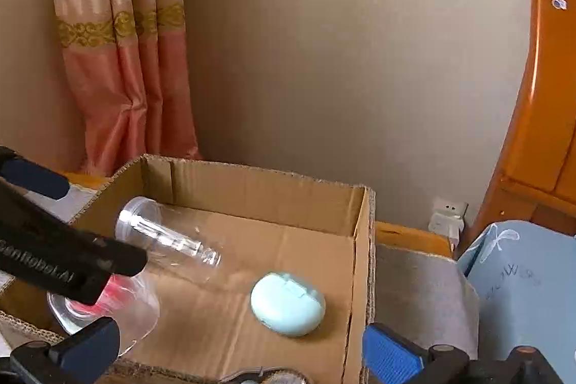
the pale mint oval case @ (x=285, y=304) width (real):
6 cm
